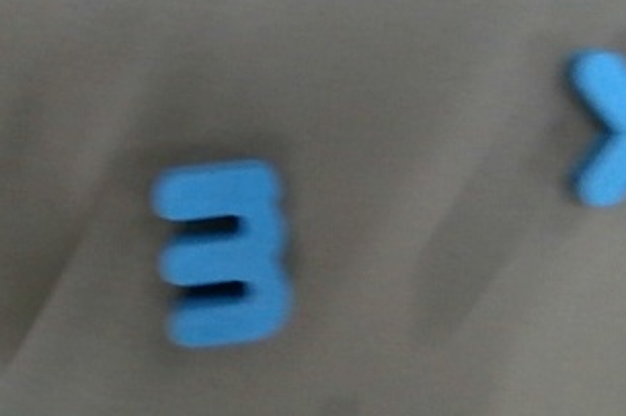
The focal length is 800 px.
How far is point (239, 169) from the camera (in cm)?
15.0
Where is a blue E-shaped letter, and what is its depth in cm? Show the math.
Location: (224, 253)
Opposite edges: (214, 162), (232, 342)
Size in pixels = sqrt((232 - 214)**2 + (342 - 162)**2) = 181 px
Real size ~ 3.7 cm
Distance from the camera = focal length * real size / size in pixels = 800 * 3.7 / 181 = 16.4 cm
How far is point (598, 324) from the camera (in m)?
0.172
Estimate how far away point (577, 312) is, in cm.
17.1
